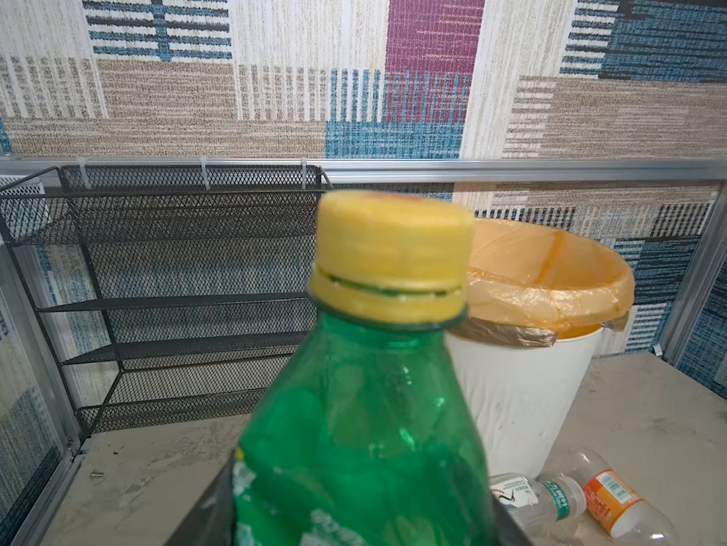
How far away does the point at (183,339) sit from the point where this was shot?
About 21.4 inches.
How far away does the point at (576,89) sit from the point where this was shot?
About 21.6 inches.
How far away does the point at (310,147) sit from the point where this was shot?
About 19.3 inches.
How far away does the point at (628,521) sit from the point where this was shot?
About 16.2 inches.
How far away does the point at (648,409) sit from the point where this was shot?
About 25.2 inches.
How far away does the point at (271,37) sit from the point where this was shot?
About 16.7 inches.
